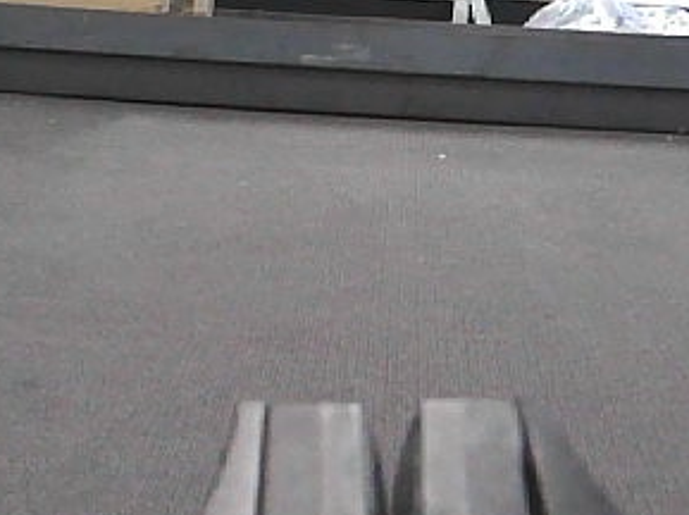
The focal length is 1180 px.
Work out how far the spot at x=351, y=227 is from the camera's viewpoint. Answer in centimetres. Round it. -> 71 centimetres.
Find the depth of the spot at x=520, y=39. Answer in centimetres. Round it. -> 94 centimetres.
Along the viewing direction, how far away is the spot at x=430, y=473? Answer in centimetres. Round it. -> 10 centimetres.
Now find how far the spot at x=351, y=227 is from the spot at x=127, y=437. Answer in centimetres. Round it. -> 27 centimetres.
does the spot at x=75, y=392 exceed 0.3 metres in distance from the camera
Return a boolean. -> True
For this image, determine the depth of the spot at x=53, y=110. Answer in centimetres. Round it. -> 95 centimetres.
